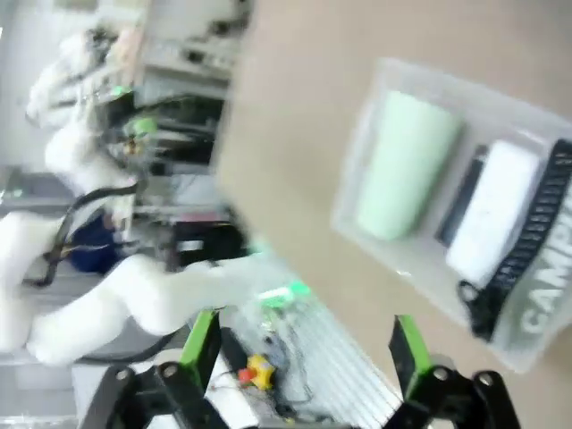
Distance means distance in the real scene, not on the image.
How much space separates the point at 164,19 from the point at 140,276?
165.07 inches

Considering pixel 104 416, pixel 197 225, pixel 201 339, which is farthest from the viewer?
pixel 197 225

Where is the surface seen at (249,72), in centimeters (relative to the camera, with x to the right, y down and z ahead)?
(-8.1, -33.5, 66.4)

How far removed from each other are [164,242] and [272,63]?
7.756ft

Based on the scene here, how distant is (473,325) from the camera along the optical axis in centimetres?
23.3

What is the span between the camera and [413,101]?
0.981 feet

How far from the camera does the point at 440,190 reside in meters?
0.36

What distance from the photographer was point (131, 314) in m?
0.60

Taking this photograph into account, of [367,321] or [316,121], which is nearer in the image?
[367,321]

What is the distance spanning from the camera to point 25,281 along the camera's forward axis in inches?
21.93

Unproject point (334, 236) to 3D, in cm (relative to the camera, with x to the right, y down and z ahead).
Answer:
(7.6, 2.2, 50.3)

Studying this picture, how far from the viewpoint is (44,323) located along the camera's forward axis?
0.50 metres

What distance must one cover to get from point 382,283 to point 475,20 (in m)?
0.37

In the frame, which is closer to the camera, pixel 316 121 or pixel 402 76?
pixel 402 76

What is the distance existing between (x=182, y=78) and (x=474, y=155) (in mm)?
2652

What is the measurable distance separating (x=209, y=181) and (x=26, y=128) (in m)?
3.62

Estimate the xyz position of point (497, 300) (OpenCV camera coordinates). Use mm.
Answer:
(167, 62, 212)

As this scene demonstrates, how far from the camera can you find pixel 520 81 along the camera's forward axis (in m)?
0.26

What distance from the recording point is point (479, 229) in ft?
0.84

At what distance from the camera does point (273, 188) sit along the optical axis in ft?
2.04

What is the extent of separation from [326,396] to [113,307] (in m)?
0.54

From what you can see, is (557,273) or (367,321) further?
(367,321)

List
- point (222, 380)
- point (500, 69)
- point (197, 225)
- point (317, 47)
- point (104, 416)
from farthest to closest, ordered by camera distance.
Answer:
point (197, 225) → point (222, 380) → point (317, 47) → point (500, 69) → point (104, 416)
